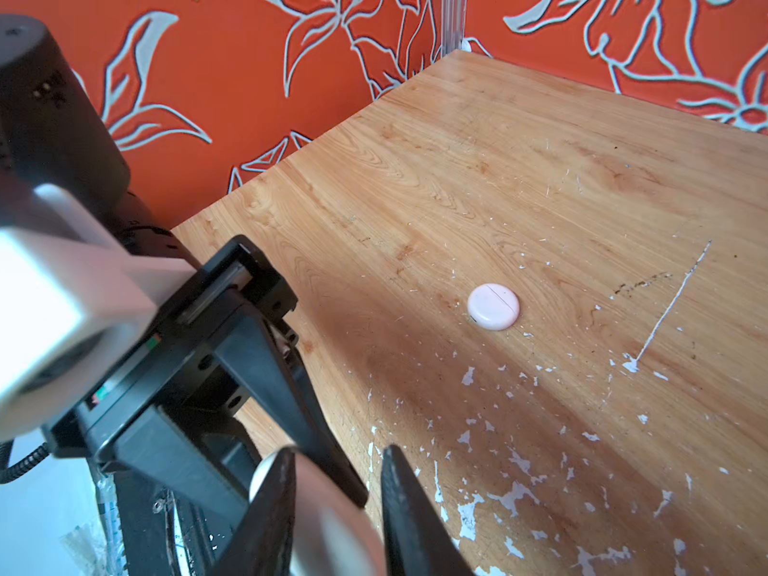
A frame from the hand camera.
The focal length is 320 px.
(1) Which way should I jog the tool to line it up with the small round pale pink case seen at 492,307, left or right?
Solution: Right.
(2) How far to go forward till I'm level with the small round pale pink case seen at 492,307?
Solution: About 9.0 in.
